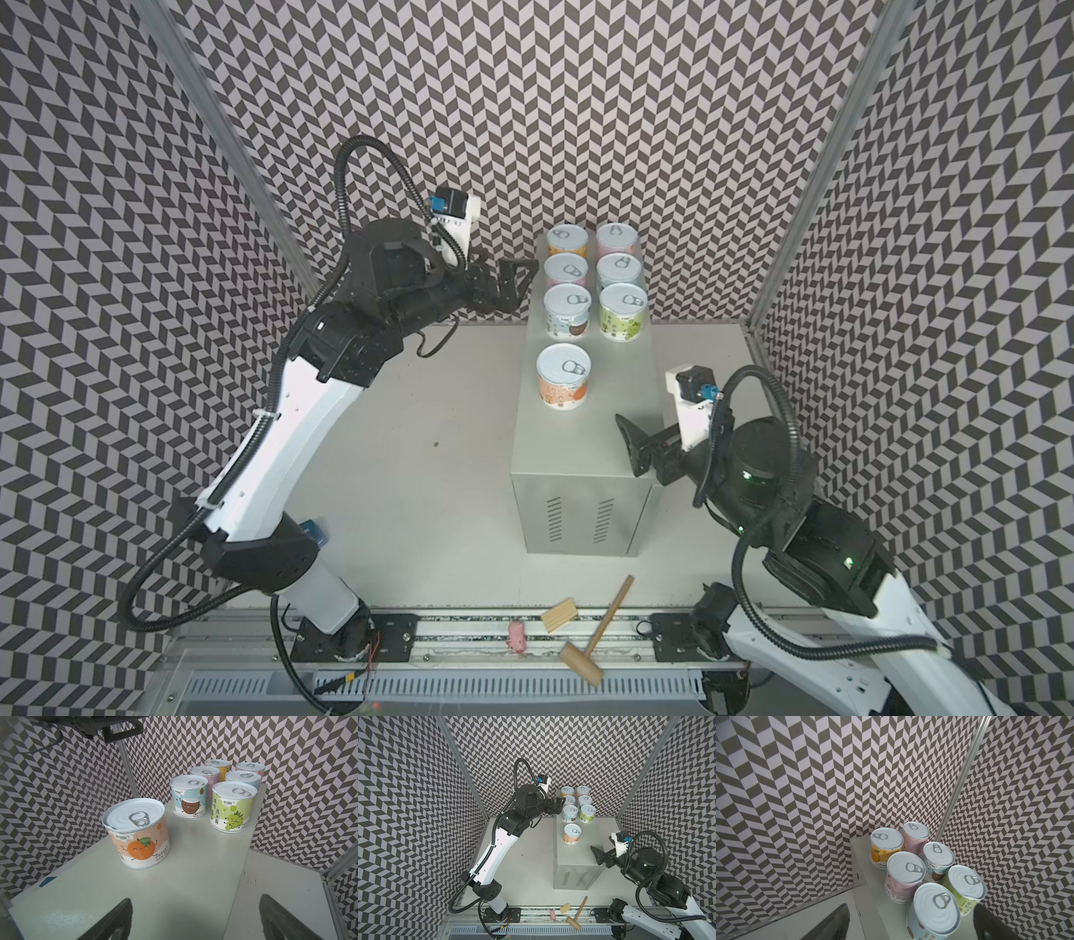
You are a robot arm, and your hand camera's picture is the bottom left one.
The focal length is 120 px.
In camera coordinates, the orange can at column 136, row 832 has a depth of 14 cm.
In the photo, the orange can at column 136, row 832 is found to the left of the gripper.
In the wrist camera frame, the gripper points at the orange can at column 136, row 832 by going up.
